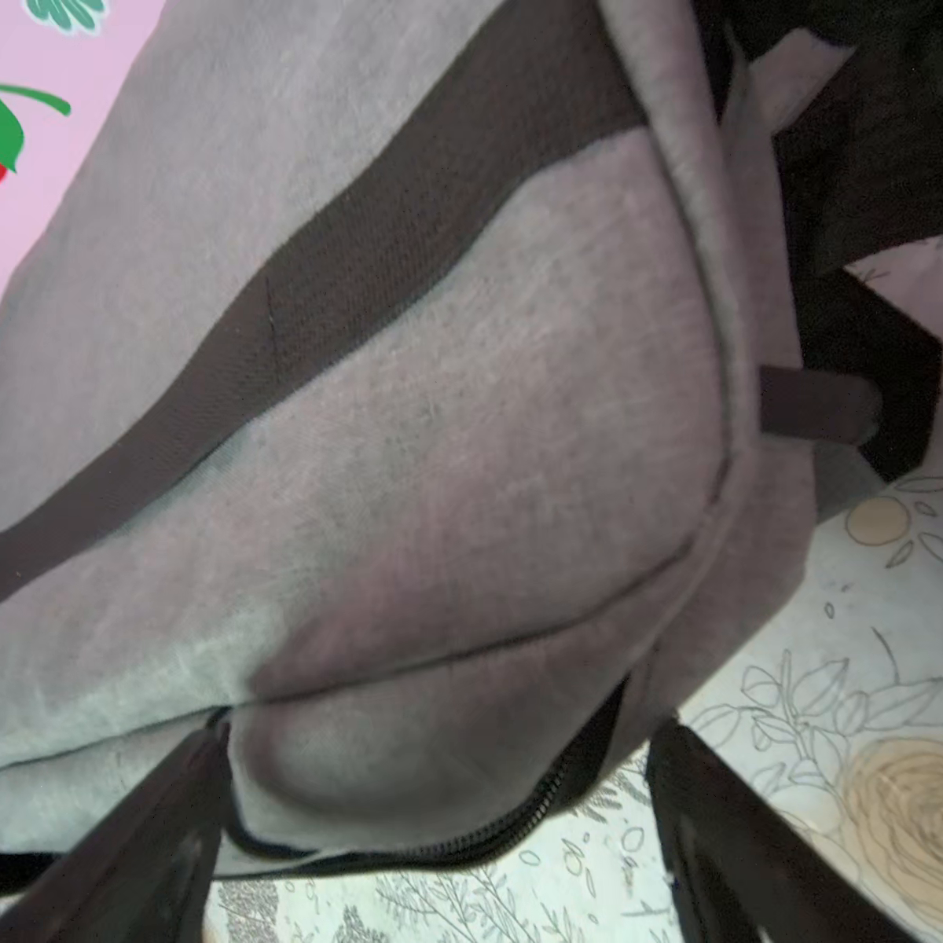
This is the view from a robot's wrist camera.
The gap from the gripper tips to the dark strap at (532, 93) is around 10.6 cm.
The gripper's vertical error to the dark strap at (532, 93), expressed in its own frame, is 9.9 cm up.
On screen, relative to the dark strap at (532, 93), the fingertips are lower.
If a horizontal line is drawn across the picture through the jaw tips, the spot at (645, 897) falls below it.
